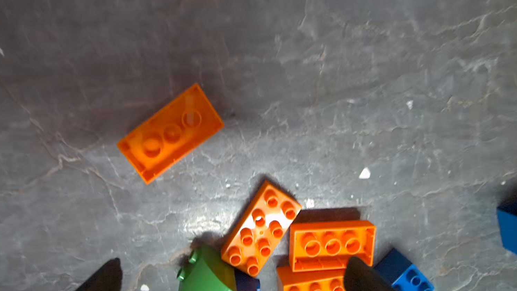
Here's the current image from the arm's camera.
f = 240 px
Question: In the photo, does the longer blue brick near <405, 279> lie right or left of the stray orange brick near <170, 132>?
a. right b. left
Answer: a

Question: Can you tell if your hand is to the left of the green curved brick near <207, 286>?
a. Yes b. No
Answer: b

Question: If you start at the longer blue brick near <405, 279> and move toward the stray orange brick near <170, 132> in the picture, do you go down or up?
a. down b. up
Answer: b

